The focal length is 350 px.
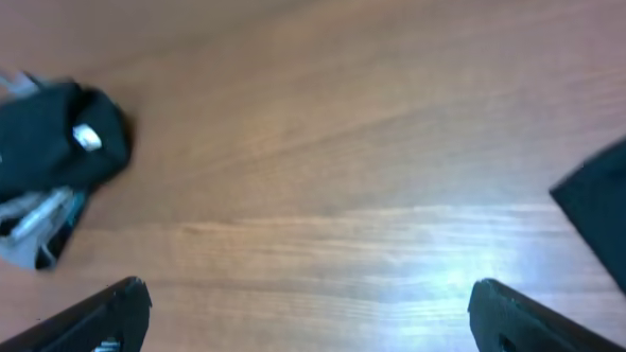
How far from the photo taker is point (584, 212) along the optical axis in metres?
0.285

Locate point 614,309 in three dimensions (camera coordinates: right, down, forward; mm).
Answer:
(221, 97, 254)

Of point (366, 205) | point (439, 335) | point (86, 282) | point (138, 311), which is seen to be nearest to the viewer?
point (138, 311)

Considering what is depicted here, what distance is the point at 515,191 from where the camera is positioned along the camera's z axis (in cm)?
31.4

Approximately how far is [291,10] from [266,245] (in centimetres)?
39.6

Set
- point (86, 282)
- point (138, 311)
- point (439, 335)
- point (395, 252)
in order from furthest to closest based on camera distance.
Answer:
point (86, 282) → point (395, 252) → point (439, 335) → point (138, 311)

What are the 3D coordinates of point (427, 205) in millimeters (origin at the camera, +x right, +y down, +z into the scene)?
(112, 29, 342)

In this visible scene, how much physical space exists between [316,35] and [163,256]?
38.2 centimetres

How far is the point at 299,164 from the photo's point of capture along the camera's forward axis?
42.7 centimetres

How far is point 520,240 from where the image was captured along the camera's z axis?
296 millimetres

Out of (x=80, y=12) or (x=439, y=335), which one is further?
(x=80, y=12)

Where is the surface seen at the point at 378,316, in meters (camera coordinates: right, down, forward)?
(0.060, 0.129, 0.317)

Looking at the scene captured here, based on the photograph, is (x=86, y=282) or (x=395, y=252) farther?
(x=86, y=282)

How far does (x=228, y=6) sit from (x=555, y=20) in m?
0.473

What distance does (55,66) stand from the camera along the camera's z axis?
2.462ft

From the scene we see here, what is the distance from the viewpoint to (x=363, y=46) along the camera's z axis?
46.7 cm

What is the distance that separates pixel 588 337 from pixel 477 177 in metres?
0.294

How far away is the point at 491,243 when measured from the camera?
0.305 m

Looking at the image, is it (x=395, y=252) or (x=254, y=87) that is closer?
(x=395, y=252)

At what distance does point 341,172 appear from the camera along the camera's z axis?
398 mm

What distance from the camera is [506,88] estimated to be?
0.359 m

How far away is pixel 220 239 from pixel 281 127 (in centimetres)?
16.6

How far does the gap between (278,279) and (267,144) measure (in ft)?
0.589
